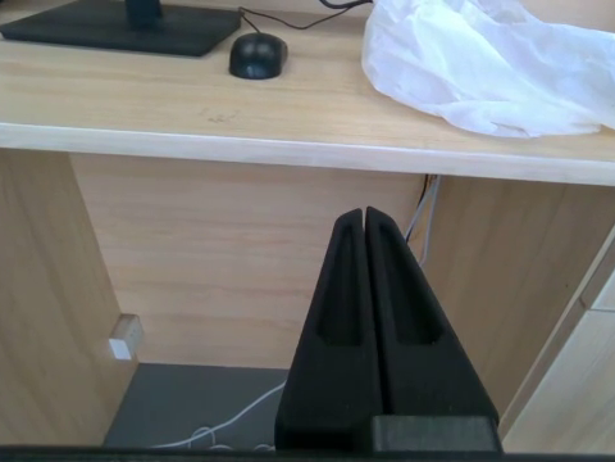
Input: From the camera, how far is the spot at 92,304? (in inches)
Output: Maybe 37.1 inches.
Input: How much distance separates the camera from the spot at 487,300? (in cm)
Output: Roughly 56.6 centimetres from the viewpoint.
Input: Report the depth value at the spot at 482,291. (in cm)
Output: About 58.2 centimetres from the camera.
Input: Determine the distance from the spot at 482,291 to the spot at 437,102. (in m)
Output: About 0.348 metres apart.
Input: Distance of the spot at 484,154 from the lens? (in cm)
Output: The camera is 29.5 centimetres from the spot at 484,154.
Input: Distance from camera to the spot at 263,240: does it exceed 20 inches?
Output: yep
